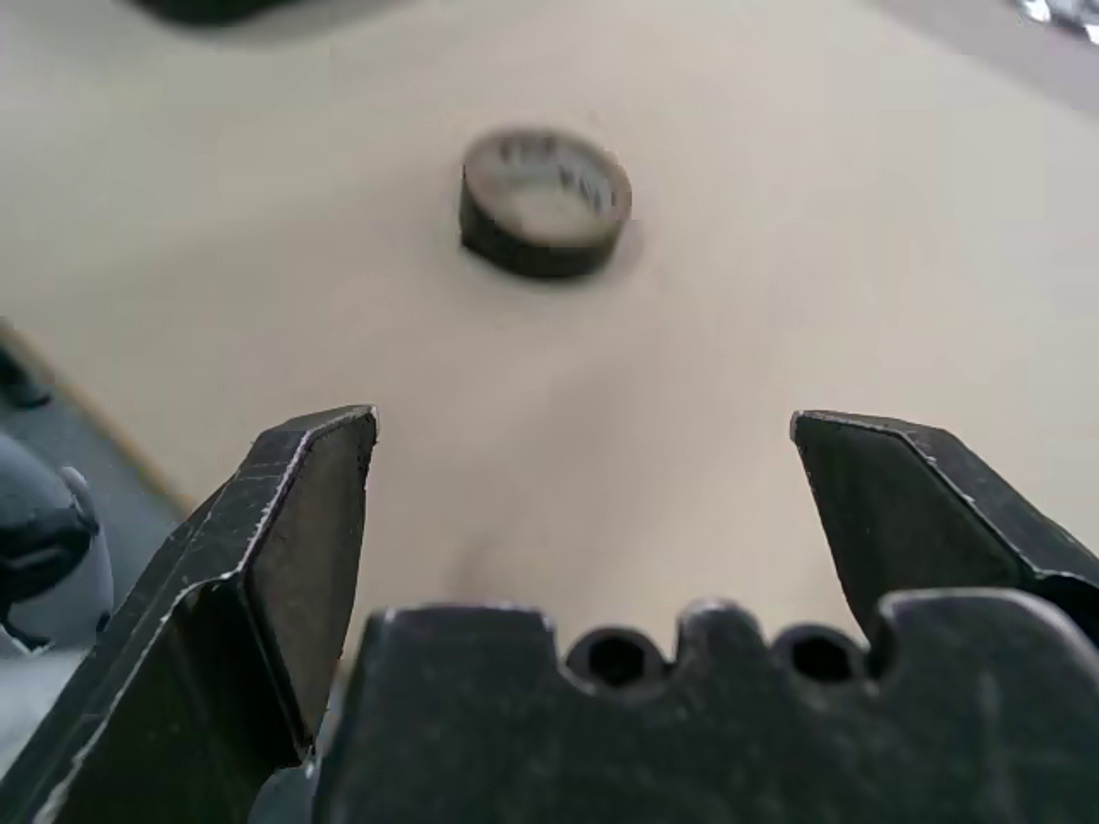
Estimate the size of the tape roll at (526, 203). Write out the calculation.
Real span ≈ 5.1 cm
Endpoints: (461, 203), (631, 203)
Apparent span = 631 - 461 = 170 px
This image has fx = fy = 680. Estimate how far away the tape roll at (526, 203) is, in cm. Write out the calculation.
Depth = focal length × real span / apparent span = 680 × 5.1 / 170 = 20.4 cm
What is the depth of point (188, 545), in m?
0.062
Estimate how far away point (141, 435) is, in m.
0.147
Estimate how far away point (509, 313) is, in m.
0.188
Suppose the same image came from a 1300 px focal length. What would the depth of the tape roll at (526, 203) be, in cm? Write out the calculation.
Depth = focal length × real span / apparent span = 1300 × 5.1 / 170 = 39.0 cm
